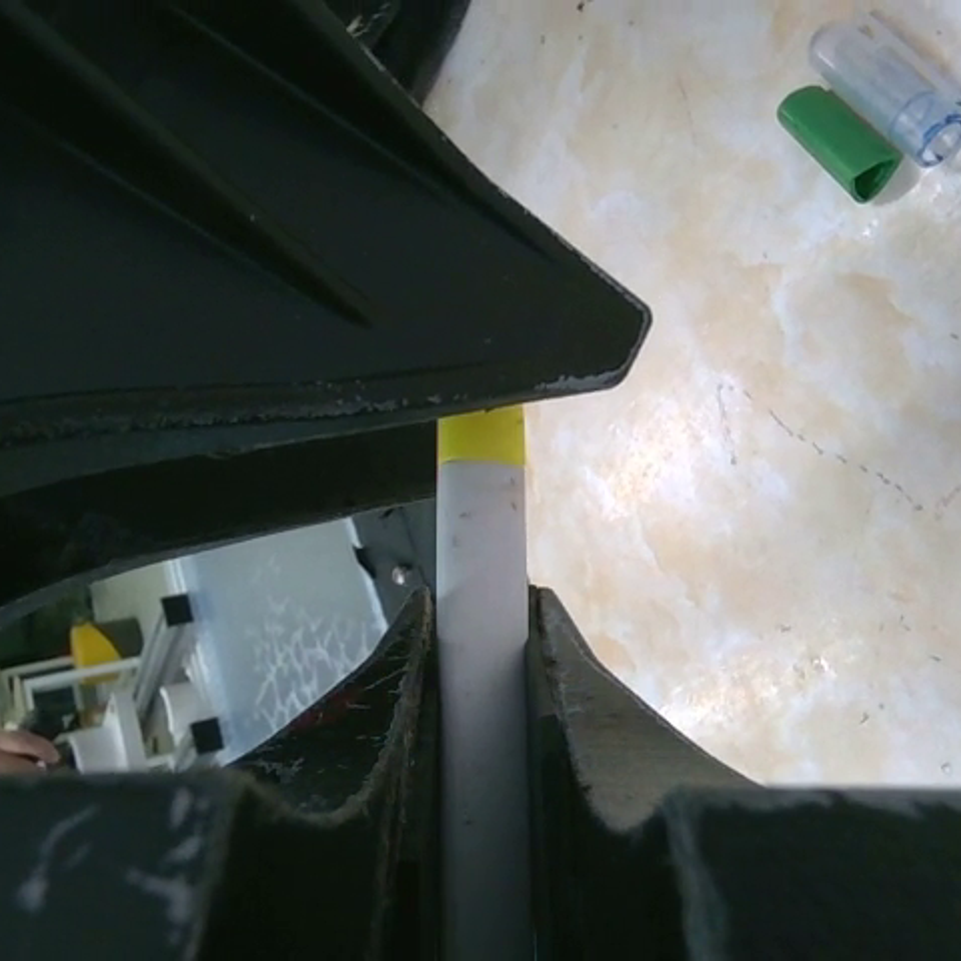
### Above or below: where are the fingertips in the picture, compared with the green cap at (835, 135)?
below

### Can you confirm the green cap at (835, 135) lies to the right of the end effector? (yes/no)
yes

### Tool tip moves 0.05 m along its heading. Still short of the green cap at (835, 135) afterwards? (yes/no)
yes

